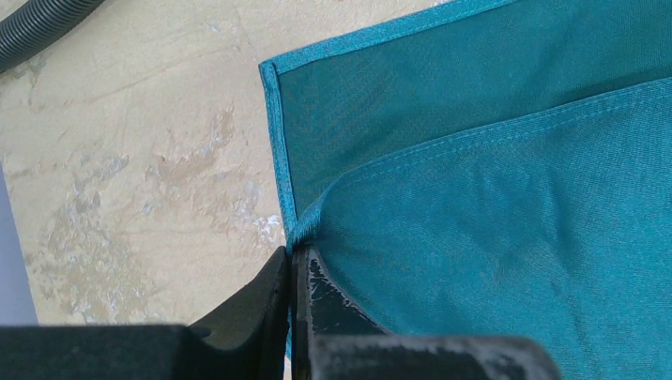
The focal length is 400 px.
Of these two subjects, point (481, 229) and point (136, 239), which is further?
point (136, 239)

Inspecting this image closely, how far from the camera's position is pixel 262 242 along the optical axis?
0.218 metres

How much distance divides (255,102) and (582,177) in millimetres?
156

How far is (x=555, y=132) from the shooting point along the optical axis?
16.8 cm

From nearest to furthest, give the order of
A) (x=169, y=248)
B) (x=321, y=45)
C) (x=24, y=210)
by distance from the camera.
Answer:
(x=321, y=45) → (x=169, y=248) → (x=24, y=210)

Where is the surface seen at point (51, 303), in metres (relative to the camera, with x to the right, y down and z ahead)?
(-0.205, 0.082, 0.280)

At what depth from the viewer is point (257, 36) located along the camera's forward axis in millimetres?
211

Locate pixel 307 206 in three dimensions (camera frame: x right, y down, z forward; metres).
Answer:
(-0.015, 0.009, 0.206)

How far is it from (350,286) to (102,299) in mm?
178

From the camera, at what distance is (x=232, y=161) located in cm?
22.1

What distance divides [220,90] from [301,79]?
50 millimetres

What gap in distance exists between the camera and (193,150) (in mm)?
230

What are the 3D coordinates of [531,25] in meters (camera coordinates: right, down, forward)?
(0.081, -0.068, 0.169)

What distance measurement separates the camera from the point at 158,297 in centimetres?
24.5

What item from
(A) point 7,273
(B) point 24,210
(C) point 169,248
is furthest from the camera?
(A) point 7,273

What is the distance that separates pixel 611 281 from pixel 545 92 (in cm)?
8.0

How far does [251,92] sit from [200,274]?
0.109 metres

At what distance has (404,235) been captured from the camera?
0.187 m

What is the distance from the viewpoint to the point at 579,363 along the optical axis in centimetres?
17.1

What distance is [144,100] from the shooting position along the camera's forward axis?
0.789 feet

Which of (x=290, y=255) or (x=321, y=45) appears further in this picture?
(x=321, y=45)

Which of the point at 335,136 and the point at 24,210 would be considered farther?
the point at 24,210

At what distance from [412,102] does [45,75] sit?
0.836 feet
